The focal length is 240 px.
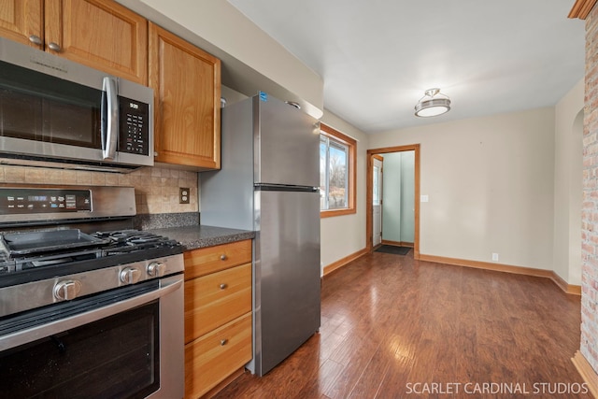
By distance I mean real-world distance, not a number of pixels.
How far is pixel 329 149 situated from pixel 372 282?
6.84ft

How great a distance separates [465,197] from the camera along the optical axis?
3896 mm

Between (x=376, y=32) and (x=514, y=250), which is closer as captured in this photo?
(x=376, y=32)

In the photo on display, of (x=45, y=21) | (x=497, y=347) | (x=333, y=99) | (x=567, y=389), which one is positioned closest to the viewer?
(x=45, y=21)

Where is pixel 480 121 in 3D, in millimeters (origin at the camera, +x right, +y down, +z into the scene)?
(2913, -1258, 3791)

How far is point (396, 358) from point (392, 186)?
15.4 feet

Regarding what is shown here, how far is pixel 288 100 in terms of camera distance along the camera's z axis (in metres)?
2.28

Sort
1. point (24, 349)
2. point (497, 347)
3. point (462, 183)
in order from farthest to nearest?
1. point (462, 183)
2. point (497, 347)
3. point (24, 349)

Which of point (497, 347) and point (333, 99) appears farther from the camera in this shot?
point (333, 99)

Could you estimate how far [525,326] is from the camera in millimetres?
2074

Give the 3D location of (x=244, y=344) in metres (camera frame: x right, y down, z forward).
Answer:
(-0.34, 0.89, 1.46)

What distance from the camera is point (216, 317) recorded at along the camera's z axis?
1.30 metres

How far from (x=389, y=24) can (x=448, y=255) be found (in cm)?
372

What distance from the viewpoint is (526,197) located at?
11.4 ft

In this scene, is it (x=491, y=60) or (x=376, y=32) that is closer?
(x=376, y=32)

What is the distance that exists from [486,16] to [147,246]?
2.56m

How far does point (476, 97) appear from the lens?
305cm

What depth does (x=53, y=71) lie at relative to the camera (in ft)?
3.15

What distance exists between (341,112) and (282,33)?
1.94 meters

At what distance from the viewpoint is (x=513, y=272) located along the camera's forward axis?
355cm

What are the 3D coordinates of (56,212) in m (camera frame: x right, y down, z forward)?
(-1.19, 0.06, 1.16)

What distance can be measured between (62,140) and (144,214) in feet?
2.10

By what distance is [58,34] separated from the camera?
1.01 m
